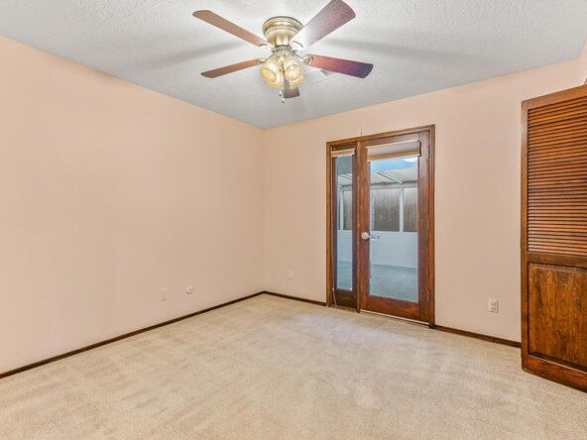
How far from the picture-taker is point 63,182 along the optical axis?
2.55m

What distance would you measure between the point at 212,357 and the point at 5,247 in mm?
1740

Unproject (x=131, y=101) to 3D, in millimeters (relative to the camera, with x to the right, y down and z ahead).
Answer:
(-1590, -1163, 3014)

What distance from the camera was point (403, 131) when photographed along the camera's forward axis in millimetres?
3398

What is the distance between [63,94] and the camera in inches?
100

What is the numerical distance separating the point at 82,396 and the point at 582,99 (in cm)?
382

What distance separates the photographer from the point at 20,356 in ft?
7.57

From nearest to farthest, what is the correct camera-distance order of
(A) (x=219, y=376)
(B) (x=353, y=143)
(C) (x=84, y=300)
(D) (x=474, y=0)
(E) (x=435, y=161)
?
(D) (x=474, y=0) → (A) (x=219, y=376) → (C) (x=84, y=300) → (E) (x=435, y=161) → (B) (x=353, y=143)

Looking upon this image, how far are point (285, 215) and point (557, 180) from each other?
3.02 meters

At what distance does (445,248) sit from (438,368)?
1.24 metres

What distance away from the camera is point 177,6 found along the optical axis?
1.88 m

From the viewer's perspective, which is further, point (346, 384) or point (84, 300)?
point (84, 300)

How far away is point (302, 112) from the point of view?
3844 millimetres

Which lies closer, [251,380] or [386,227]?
[251,380]

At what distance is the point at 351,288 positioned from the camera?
3846 mm

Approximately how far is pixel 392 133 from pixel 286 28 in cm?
189

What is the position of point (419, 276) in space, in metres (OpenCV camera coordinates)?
(1.36, 0.61, 3.31)

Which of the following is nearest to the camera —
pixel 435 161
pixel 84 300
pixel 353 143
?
pixel 84 300

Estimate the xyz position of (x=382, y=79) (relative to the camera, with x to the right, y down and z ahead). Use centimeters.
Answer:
(84, -133, 291)

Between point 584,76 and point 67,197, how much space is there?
13.9 ft

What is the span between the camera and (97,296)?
9.06ft

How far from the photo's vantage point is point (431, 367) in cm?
238

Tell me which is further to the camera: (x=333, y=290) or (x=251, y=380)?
(x=333, y=290)
